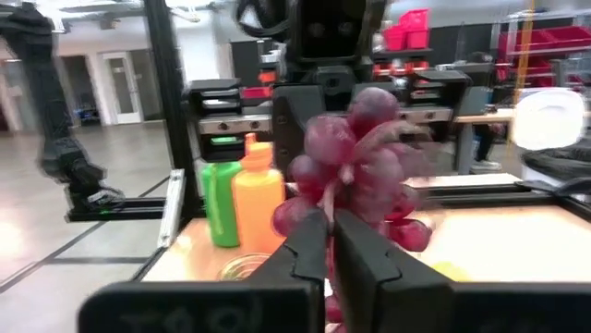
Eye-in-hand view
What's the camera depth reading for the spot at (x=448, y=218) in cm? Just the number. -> 54
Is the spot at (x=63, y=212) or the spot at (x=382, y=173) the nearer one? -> spot at (x=382, y=173)
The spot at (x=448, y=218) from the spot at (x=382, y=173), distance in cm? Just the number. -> 50
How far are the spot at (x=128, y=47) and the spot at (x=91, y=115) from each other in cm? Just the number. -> 132
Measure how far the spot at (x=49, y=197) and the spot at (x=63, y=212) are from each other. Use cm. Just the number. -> 60
